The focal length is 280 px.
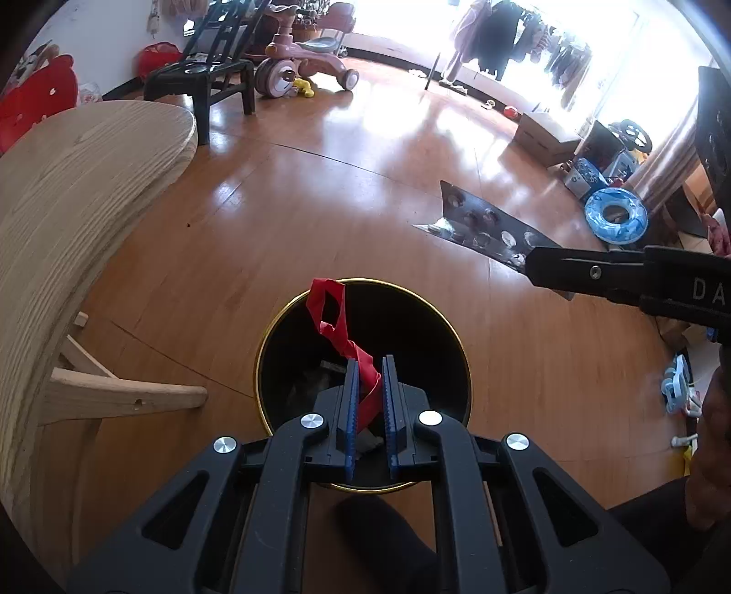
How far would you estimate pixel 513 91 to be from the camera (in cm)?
193.3

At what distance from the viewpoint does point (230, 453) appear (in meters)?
0.060

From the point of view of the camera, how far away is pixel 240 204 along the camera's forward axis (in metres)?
0.683

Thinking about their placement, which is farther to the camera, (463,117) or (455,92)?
(455,92)

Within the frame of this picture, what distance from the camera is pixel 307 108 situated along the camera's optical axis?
3.604 feet

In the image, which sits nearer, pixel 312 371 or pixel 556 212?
pixel 312 371

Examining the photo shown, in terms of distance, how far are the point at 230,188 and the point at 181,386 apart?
1.935ft

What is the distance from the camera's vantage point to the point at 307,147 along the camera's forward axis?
89.9 centimetres

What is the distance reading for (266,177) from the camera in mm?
761

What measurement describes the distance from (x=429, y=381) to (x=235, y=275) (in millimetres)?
459

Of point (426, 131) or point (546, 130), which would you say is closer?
point (426, 131)

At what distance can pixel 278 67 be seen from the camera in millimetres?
958

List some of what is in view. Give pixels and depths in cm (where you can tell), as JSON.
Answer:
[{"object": "black bin", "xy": [274, 347], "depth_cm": 29.5}, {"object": "red strip", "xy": [352, 347]}, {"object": "wooden table", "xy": [82, 192]}]

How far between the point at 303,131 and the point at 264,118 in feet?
0.705

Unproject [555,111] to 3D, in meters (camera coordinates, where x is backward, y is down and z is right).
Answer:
(-1.614, -1.598, 1.634)

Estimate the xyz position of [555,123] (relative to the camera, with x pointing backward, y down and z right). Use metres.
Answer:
(-1.485, -1.330, 1.454)

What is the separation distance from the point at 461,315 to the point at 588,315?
643 mm

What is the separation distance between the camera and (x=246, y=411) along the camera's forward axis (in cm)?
43.8
